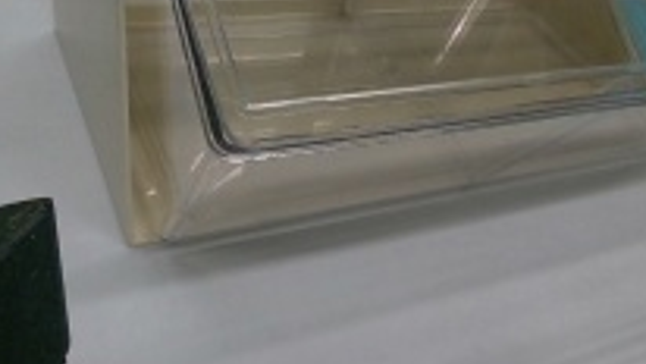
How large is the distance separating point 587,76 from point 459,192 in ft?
0.291

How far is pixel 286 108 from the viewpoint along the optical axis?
0.159 metres

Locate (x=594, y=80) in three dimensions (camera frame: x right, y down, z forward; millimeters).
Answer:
(76, -28, 193)

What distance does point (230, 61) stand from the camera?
0.156 m

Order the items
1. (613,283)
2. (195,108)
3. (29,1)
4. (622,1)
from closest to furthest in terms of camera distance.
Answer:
(195,108)
(622,1)
(613,283)
(29,1)

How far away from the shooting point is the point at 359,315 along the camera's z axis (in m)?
0.224

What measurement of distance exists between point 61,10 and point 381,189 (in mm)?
151

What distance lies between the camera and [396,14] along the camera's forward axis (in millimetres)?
334

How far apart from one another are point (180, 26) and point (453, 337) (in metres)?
0.132

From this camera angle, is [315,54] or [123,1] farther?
[315,54]

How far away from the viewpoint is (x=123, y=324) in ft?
0.682

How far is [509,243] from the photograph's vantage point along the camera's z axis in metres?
0.256

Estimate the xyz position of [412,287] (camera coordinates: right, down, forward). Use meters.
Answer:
(0.031, 0.037, 0.236)

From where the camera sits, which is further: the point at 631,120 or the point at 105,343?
the point at 631,120

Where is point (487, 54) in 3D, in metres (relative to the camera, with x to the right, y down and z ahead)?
(0.078, -0.060, 0.327)

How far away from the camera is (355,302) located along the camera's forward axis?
227 millimetres

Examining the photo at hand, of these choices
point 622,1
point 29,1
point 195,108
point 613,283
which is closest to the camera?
point 195,108

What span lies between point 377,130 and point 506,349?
0.098 meters

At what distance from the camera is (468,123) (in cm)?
18.4

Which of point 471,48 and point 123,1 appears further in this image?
point 471,48

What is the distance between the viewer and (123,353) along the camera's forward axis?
20.1cm

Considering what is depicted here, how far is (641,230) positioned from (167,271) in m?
0.187

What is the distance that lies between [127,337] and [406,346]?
88mm
